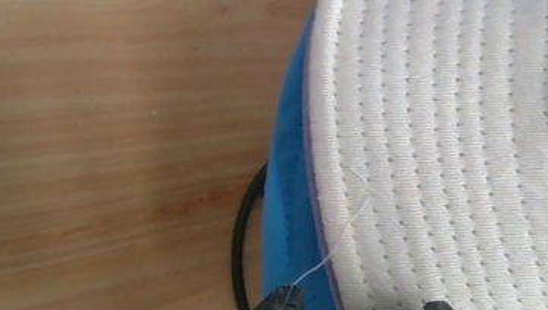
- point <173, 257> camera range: 11in
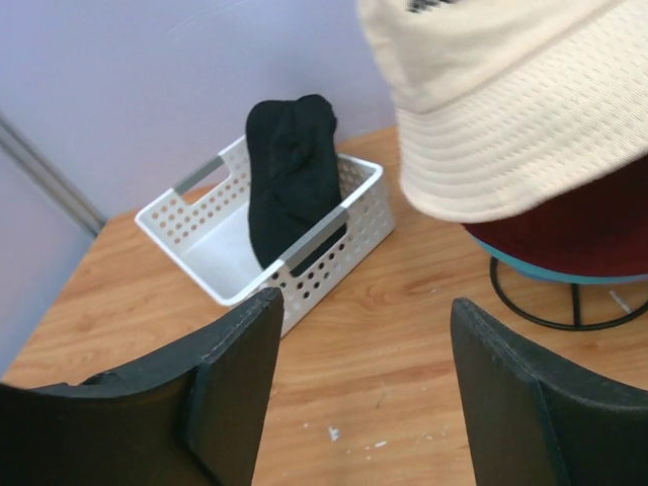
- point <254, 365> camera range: 5in
